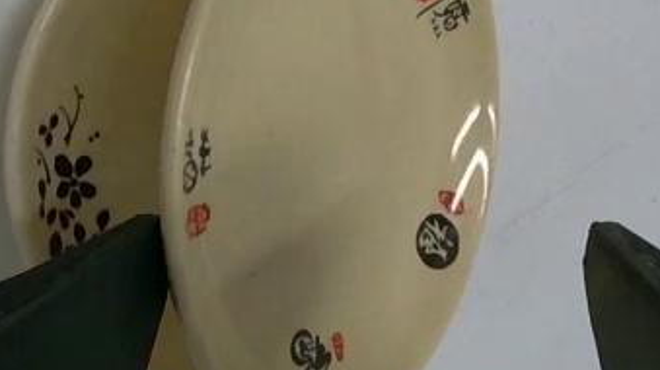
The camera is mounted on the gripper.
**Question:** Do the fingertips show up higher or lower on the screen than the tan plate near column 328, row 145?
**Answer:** The fingertips are lower in the photo.

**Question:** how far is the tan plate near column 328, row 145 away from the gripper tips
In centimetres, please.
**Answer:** Around 6.3 centimeters, I'd say.

